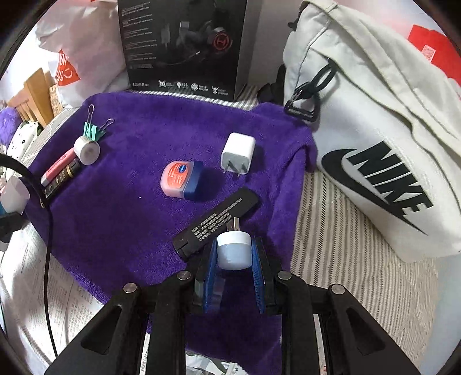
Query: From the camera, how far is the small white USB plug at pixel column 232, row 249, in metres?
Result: Around 0.105 m.
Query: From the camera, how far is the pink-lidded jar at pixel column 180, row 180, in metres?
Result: Around 0.140 m.
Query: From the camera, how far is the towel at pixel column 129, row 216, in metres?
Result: Around 0.139 m.
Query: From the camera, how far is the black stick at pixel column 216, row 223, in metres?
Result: Around 0.134 m.
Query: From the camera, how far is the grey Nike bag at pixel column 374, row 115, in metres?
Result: Around 0.100 m.
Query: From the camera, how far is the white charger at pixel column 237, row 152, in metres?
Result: Around 0.154 m.
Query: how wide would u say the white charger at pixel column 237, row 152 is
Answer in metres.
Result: Around 0.027 m.
